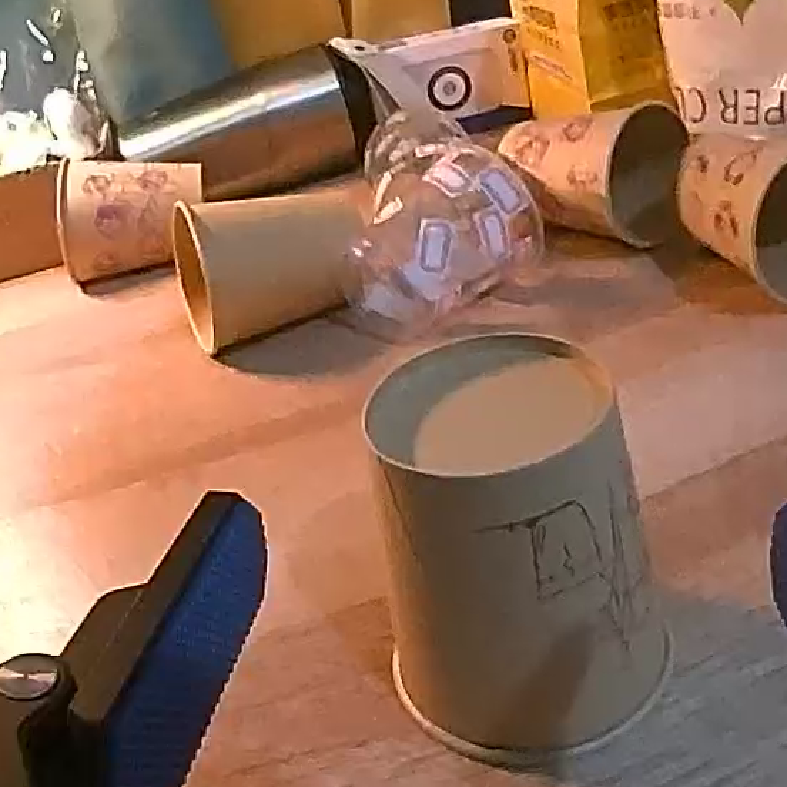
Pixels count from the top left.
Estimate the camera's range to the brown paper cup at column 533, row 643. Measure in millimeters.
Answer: About 173 millimeters from the camera.
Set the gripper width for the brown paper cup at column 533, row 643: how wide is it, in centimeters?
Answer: My estimate is 5.4 centimeters.
